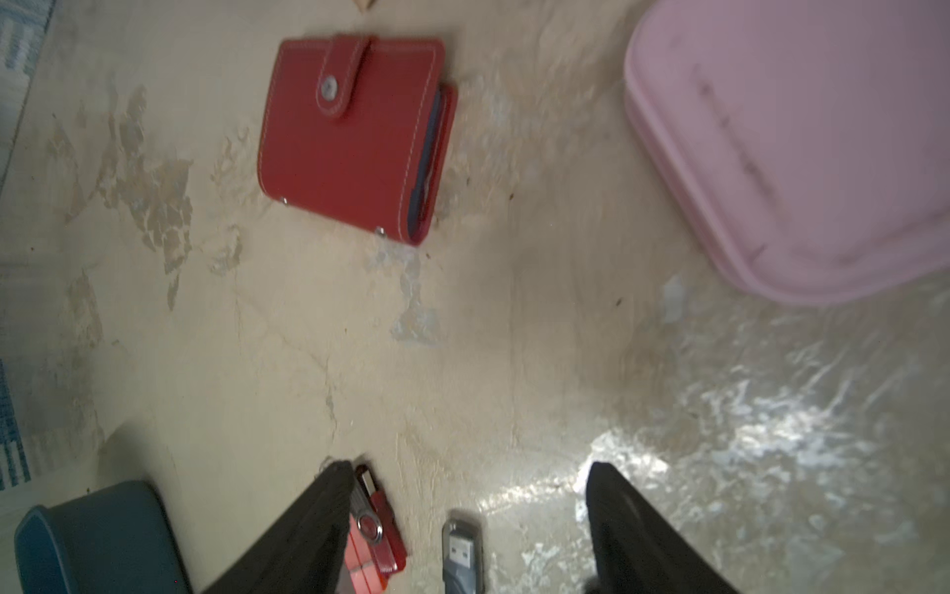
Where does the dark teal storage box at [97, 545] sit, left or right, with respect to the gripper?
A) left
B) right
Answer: A
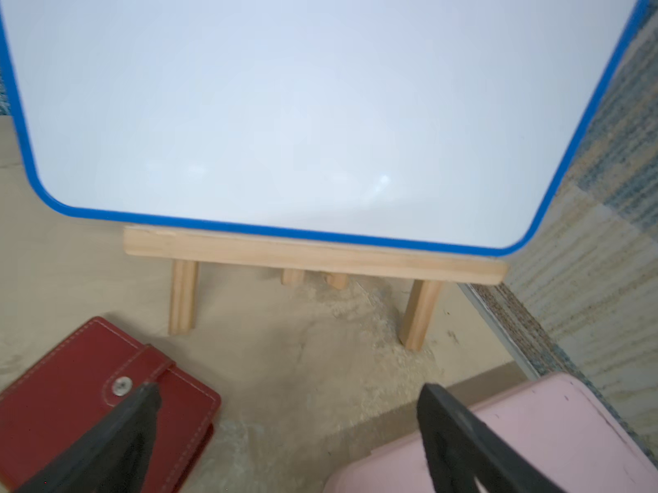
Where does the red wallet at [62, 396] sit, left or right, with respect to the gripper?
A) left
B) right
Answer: A
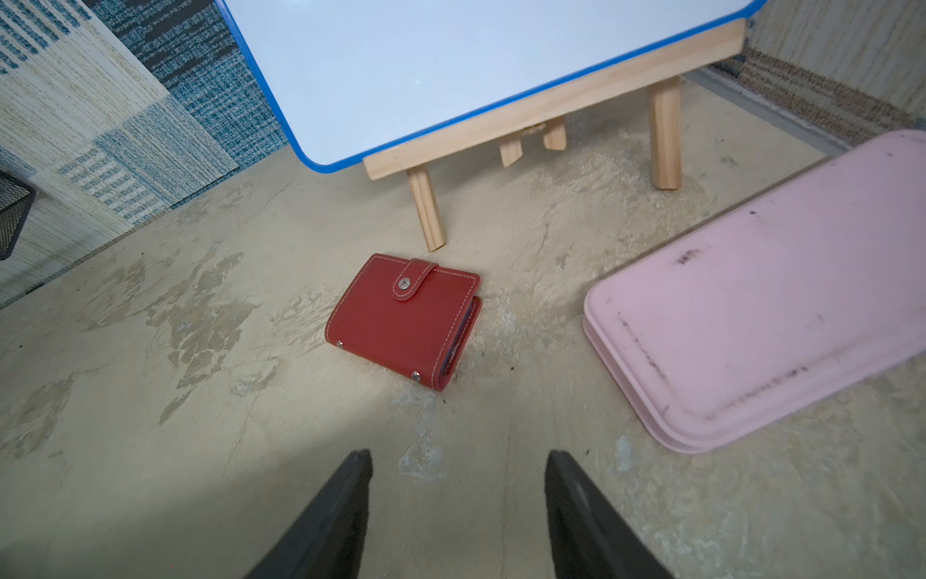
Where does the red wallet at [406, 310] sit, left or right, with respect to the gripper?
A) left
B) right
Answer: A
